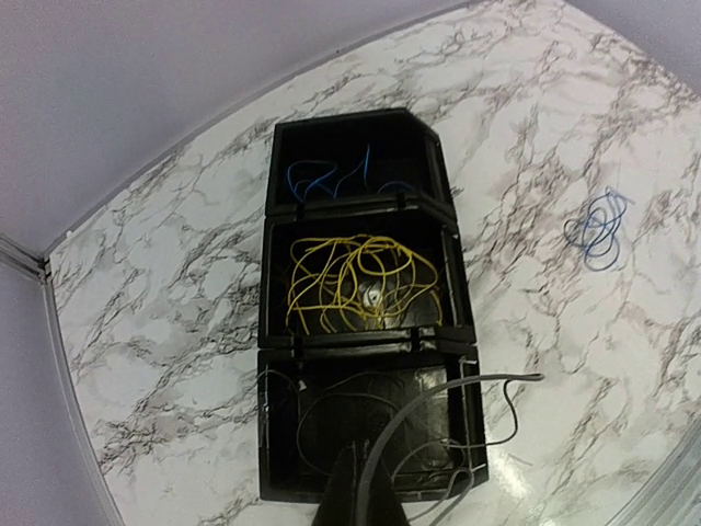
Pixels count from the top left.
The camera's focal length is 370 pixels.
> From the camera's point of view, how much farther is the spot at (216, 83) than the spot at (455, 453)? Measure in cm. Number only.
20.0
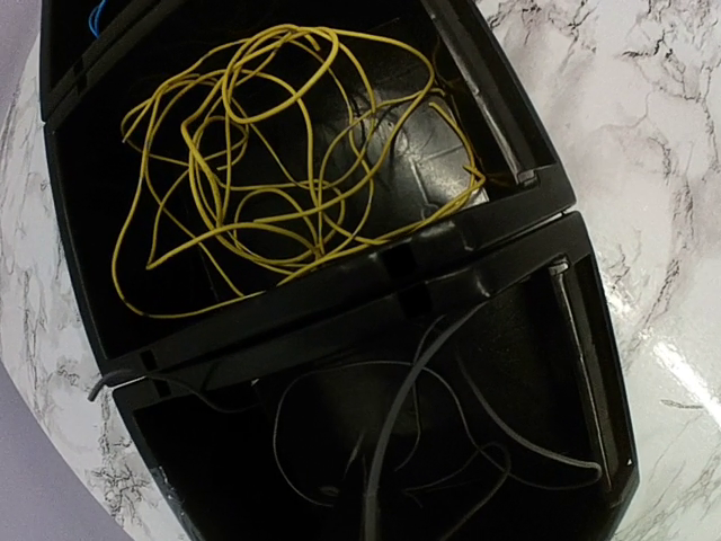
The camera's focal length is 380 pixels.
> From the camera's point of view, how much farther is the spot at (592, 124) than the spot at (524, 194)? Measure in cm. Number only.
3.9
